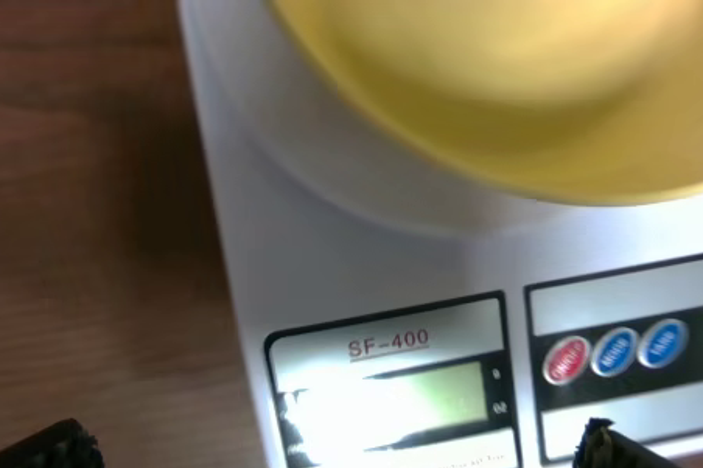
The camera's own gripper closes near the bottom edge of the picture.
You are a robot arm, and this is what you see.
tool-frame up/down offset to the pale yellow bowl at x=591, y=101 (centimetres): 5.8 up
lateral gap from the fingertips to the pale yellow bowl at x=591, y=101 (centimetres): 5.9 to the right
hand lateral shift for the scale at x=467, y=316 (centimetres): 3.6 to the right
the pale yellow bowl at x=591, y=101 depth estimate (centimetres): 11.7
